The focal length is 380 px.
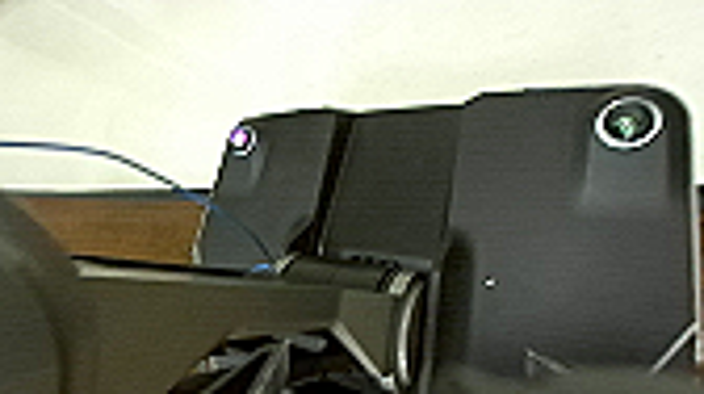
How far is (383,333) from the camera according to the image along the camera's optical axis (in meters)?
0.352

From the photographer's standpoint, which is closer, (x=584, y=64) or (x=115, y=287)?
(x=115, y=287)

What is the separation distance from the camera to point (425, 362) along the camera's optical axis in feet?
1.259

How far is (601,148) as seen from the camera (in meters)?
0.405

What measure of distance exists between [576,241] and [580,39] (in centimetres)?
49.9

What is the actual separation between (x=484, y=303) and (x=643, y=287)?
14.6 cm

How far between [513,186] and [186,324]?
373 mm

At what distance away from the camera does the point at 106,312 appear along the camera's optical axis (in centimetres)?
14.0

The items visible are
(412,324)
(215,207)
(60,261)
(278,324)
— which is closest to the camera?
(60,261)

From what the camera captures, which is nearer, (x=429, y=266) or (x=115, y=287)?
(x=115, y=287)

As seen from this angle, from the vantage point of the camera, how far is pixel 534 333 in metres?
0.383

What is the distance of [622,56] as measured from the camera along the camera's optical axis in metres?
0.670

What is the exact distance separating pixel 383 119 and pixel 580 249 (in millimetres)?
330

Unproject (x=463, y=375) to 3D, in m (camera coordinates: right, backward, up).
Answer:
(0.106, -0.359, -0.170)

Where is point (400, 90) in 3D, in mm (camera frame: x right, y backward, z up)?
(110, -855, 240)

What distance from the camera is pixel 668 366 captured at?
33.3 cm

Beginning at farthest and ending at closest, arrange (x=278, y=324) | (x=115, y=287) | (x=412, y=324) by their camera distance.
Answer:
(x=412, y=324), (x=278, y=324), (x=115, y=287)

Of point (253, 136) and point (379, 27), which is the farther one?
point (379, 27)

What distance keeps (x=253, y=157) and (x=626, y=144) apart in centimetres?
51.5

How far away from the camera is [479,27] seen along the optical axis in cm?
80.0

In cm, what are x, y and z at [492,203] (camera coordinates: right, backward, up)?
(16.1, -43.5, -0.8)

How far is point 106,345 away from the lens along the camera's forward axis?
0.141m

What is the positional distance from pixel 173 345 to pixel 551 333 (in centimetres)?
35.6
